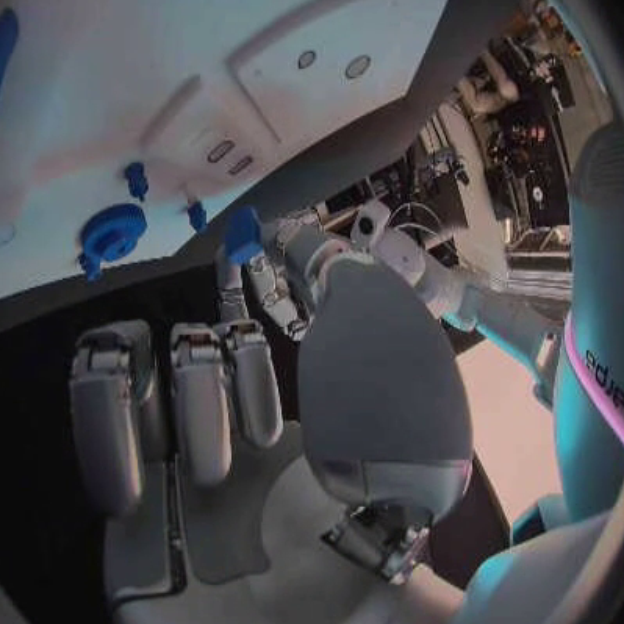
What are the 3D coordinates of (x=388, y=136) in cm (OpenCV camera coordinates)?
(14.6, -24.9, 32.0)

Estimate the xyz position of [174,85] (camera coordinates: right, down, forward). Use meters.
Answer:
(-0.068, -0.095, 0.068)

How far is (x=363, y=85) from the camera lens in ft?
0.469

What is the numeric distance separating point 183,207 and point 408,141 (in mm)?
471

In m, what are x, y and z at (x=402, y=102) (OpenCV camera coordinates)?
(0.129, -0.220, 0.216)

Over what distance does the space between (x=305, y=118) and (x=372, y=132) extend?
0.566 feet

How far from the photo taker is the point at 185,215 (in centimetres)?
20.8

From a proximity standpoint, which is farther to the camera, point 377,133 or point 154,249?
point 377,133

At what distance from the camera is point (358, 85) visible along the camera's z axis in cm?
14.0

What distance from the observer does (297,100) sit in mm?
129

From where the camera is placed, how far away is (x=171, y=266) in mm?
360

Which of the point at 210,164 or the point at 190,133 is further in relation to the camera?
the point at 210,164

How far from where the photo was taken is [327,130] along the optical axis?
0.674 feet

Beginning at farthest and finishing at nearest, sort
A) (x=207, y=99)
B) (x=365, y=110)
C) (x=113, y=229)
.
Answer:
(x=365, y=110), (x=113, y=229), (x=207, y=99)

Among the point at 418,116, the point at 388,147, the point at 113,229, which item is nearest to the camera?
the point at 113,229

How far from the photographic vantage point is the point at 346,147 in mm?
290

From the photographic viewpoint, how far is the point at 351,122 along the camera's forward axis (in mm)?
218

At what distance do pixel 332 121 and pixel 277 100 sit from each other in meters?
0.092

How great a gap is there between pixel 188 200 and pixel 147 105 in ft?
0.418

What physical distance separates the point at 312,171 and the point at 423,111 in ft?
0.695

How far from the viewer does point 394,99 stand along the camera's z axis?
0.632ft

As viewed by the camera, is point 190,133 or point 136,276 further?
point 136,276

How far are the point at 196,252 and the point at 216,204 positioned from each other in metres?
0.191
